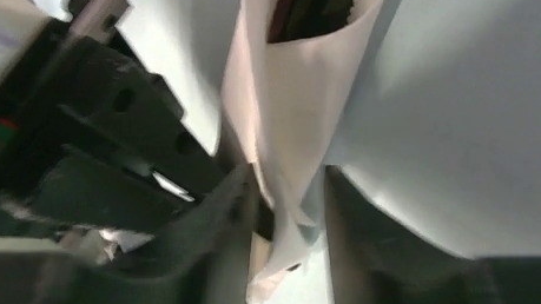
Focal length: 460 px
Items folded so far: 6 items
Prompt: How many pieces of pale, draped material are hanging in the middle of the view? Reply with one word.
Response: One

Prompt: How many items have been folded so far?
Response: So far, 6 items have been folded.

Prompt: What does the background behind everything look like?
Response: It is a plain, pale bluish-grey surface.

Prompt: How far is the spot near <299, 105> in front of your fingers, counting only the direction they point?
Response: 0.007 m

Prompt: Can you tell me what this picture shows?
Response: It is a blurry close-up of a pale, folded, cloth-like material with dark gripper fingers at the bottom and a black mechanical-looking object on the left.

